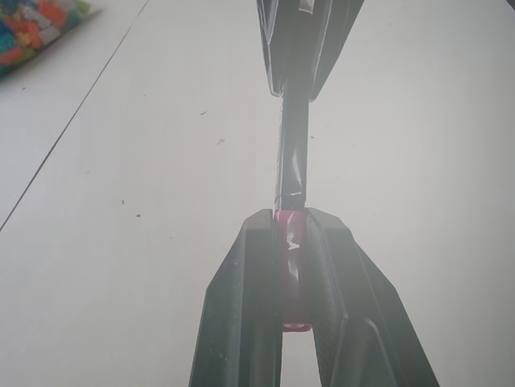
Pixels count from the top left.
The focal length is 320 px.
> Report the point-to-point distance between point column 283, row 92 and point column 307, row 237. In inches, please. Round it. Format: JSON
{"result_in": 2}
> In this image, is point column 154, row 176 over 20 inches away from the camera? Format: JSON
{"result": false}
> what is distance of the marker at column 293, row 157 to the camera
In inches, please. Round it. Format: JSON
{"result_in": 4}
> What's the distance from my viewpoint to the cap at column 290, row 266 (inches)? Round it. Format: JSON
{"result_in": 3}
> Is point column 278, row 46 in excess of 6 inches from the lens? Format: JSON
{"result": false}
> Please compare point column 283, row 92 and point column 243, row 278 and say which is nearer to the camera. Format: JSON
{"result": "point column 243, row 278"}
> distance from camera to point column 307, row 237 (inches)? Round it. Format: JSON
{"result_in": 3}
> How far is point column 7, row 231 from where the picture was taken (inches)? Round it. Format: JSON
{"result_in": 9}
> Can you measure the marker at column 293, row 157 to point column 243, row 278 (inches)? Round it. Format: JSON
{"result_in": 2}
